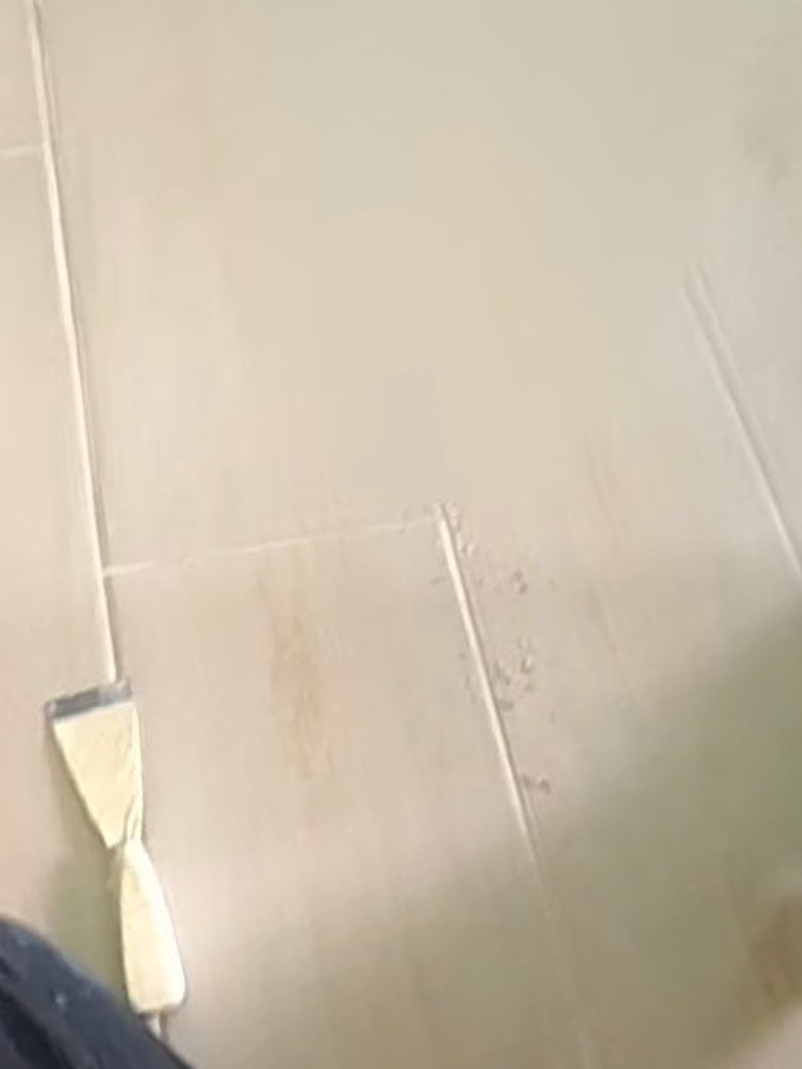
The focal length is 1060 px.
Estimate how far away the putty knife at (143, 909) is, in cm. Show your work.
Opposite edges: (84, 691), (177, 1009)
Actual size across the line of sight ≈ 16.9 cm
Apparent size = √((177 - 84)² + (1009 - 691)²) = 331 px
Depth = focal length · actual size / apparent size = 1060 · 16.9 / 331 = 54.1 cm
